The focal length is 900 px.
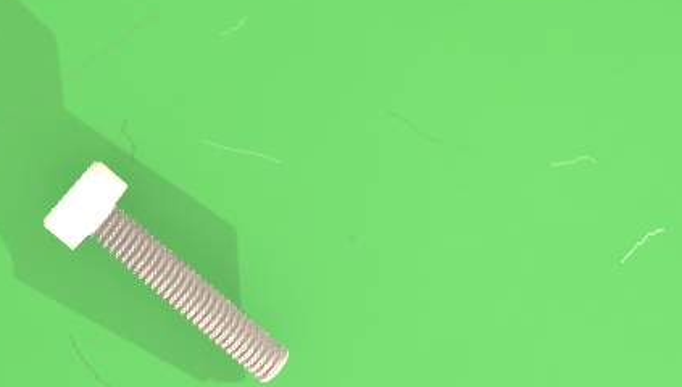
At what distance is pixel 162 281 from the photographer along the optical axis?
0.388 feet

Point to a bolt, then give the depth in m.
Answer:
(160, 268), 0.118 m

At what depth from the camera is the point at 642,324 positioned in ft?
0.45

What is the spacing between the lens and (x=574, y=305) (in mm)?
136

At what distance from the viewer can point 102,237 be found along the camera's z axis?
0.381 feet

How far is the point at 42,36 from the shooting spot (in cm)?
11.7

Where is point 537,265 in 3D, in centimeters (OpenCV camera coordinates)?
(2.8, 1.0, 13.4)

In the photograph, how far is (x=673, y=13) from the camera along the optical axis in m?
0.13

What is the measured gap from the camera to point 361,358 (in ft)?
0.44

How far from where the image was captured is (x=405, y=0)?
0.12m

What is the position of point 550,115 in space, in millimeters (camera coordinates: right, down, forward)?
(29, -11, 130)
